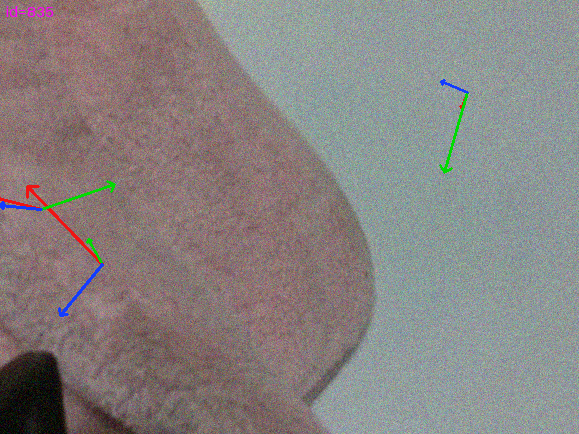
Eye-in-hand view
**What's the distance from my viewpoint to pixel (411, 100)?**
24.9 cm

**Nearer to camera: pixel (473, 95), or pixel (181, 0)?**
pixel (181, 0)

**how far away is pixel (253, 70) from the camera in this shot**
23.0 cm

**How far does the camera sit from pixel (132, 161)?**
19.4 cm

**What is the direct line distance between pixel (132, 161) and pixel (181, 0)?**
5.1 cm

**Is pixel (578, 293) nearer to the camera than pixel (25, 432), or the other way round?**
pixel (25, 432)

